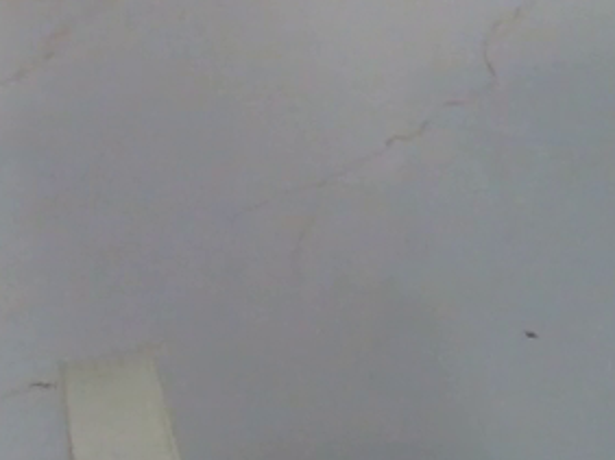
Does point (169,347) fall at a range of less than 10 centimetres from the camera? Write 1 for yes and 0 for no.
0
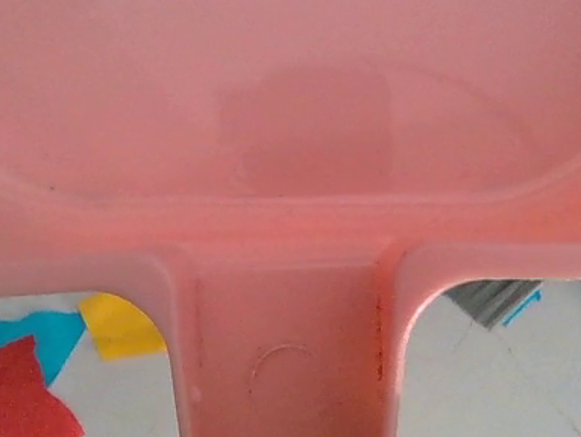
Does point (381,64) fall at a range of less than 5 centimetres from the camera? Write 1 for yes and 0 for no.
0
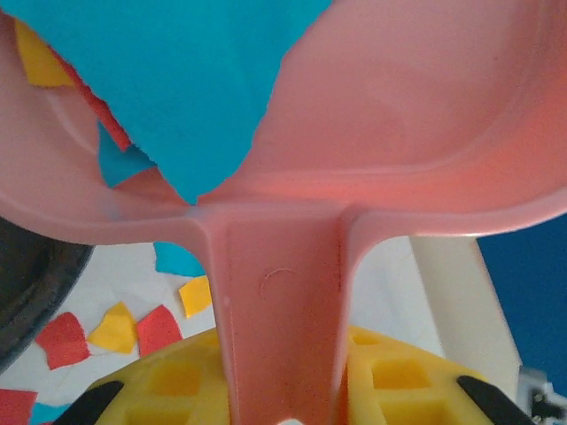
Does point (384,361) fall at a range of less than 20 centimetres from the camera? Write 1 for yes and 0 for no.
1
